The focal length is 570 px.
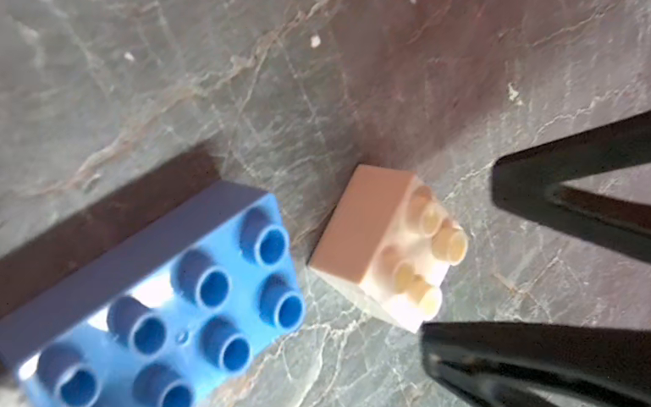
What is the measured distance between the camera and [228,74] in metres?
0.14

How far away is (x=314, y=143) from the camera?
0.16 meters

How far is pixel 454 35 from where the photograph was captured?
0.639 ft

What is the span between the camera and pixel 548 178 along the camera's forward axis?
0.18 m

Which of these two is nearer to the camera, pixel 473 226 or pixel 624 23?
pixel 473 226

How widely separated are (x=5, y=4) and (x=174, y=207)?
5.4 centimetres

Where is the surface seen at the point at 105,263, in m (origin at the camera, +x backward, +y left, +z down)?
(-0.114, 0.046, 0.012)

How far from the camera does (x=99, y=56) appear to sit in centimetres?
11.0

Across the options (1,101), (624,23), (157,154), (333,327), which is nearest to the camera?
(1,101)

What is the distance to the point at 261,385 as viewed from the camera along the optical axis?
159mm

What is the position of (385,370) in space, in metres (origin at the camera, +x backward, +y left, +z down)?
(-0.201, -0.018, 0.053)

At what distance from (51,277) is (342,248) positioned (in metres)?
0.08

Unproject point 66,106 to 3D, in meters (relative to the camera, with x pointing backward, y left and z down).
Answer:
(-0.107, 0.051, -0.019)

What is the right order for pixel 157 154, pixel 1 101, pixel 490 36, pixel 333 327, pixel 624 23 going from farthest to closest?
pixel 624 23 > pixel 490 36 > pixel 333 327 > pixel 157 154 > pixel 1 101

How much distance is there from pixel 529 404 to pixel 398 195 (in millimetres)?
55

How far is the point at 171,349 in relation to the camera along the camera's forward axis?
4.33 inches

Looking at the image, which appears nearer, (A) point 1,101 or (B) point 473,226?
(A) point 1,101

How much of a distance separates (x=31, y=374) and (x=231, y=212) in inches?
1.99

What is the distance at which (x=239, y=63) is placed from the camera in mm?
137

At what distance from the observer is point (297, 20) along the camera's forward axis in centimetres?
14.8

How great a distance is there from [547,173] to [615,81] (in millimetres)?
122

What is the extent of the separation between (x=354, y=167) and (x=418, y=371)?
8.2cm

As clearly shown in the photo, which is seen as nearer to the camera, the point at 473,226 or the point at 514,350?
the point at 514,350
